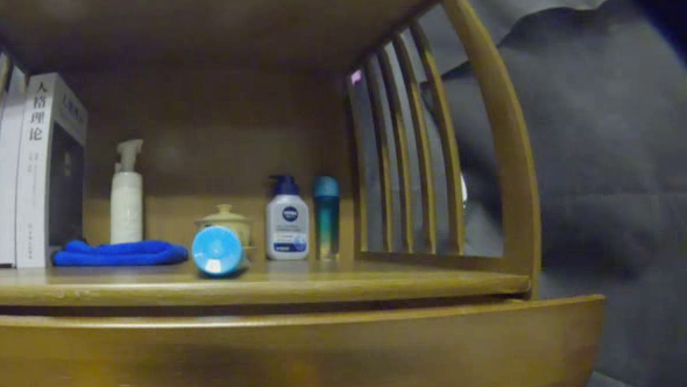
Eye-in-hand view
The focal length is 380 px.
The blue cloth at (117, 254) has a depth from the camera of 33.1 centimetres.
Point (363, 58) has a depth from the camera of 57.6 centimetres.
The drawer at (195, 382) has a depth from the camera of 11.5 centimetres.
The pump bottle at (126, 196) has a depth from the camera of 43.5 centimetres.
